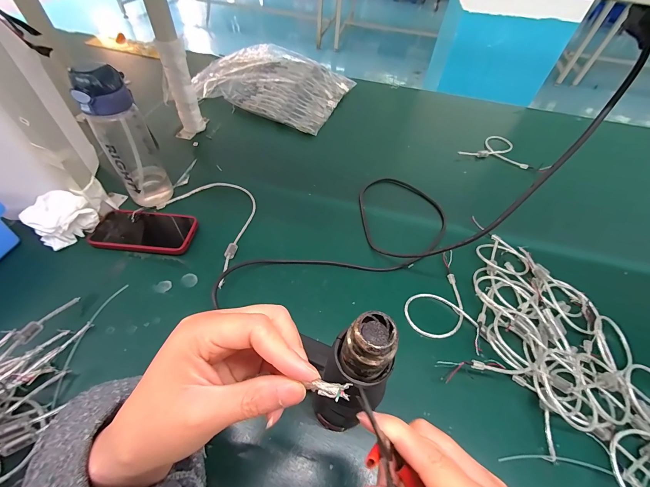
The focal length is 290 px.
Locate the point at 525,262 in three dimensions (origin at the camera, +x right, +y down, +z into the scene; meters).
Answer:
(0.370, 0.036, 0.534)

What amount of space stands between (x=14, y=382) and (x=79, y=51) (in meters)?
1.271

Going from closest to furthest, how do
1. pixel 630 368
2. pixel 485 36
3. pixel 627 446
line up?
1. pixel 627 446
2. pixel 630 368
3. pixel 485 36

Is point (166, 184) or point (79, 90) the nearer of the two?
point (79, 90)

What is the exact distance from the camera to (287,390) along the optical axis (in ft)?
0.501

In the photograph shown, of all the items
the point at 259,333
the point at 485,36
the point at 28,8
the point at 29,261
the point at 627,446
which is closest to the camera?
the point at 259,333

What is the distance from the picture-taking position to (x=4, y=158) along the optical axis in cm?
45.8

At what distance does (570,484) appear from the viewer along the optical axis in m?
0.341

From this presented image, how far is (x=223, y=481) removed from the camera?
1.056 feet

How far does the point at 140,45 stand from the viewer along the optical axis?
0.937 m

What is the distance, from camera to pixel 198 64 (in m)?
1.053

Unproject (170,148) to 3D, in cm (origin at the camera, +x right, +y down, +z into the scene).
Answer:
(-34.1, -21.0, 64.2)

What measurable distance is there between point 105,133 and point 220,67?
24.02 inches

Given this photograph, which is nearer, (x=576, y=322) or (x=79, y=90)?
(x=79, y=90)

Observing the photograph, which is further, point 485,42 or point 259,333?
point 485,42

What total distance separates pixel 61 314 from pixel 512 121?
1.870m

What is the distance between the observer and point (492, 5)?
1.267 metres

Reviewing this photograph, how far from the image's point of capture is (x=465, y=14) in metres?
1.335

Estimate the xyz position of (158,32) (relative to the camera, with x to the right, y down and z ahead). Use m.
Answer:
(-0.325, -0.413, 0.568)

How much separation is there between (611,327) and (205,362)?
1.987ft

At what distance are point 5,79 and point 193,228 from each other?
0.288 m

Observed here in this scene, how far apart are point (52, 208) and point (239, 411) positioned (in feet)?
1.708

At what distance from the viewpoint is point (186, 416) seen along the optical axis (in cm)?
14.5
